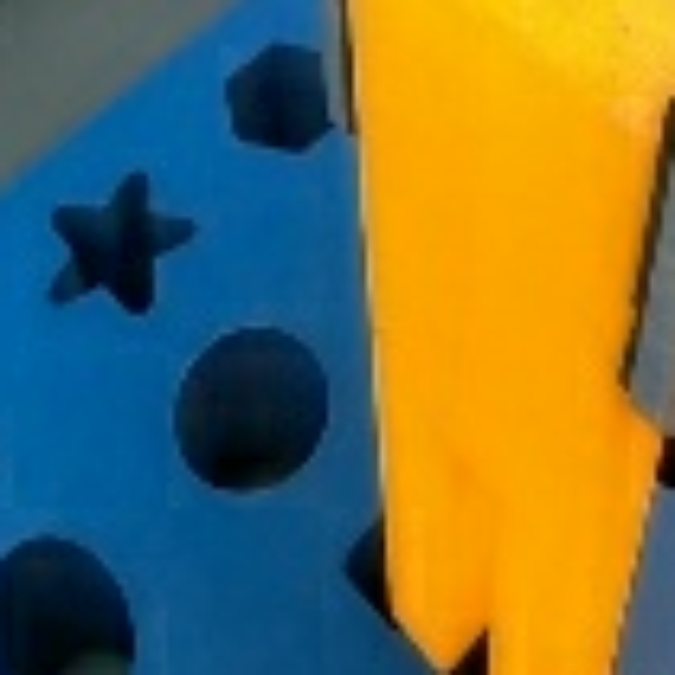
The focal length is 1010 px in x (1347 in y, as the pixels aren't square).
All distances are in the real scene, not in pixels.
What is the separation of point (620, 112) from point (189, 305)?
0.677ft

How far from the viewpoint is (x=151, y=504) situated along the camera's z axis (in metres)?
0.27

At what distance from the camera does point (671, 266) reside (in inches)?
4.33

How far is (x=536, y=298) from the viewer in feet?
0.44

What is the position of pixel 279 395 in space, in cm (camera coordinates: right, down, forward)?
(-1.7, 1.4, 31.1)

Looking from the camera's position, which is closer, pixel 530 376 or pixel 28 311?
pixel 530 376

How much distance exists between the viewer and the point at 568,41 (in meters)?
0.11

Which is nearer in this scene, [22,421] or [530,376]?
[530,376]

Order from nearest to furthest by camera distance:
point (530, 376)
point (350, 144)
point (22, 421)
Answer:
1. point (530, 376)
2. point (22, 421)
3. point (350, 144)

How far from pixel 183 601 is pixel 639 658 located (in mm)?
113

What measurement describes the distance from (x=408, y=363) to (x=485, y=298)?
0.03 m

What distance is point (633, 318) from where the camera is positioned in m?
0.12

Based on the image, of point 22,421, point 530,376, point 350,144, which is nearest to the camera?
point 530,376

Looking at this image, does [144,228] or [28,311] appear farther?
[144,228]

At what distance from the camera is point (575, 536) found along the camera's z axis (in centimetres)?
15.4

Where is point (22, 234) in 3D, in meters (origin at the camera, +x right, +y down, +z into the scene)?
(-0.095, -0.023, 0.320)

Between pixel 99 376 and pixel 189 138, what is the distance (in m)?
0.07

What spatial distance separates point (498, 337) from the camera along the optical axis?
0.478ft

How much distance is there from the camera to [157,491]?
271 millimetres

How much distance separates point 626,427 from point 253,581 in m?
0.14

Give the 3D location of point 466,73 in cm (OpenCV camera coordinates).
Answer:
(1.6, -2.5, 12.6)

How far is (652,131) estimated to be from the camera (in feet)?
0.35

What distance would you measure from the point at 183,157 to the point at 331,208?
0.168ft
